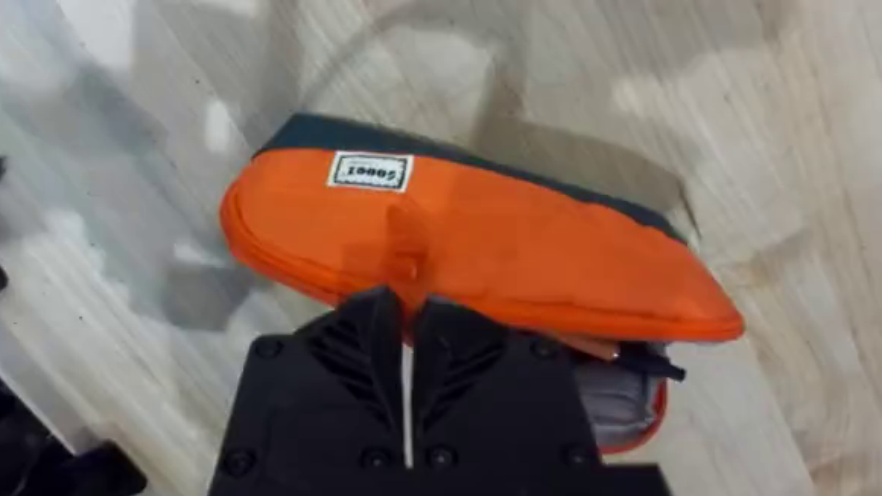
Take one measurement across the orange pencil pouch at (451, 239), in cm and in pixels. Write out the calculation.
True size ≈ 22.5 cm
Edge pixels: (232, 185), (739, 312)
Apparent size = √((739 - 232)² + (312 - 185)²) = 523 px
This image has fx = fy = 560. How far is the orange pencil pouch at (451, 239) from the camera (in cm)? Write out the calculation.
Distance = focal length · true size / apparent size = 560 · 22.5 / 523 = 24.1 cm
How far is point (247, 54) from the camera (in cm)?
28.1
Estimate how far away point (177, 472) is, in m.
0.408
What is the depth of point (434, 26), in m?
0.263
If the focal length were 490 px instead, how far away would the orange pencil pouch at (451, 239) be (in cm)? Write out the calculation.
Distance = focal length · true size / apparent size = 490 · 22.5 / 523 = 21.1 cm
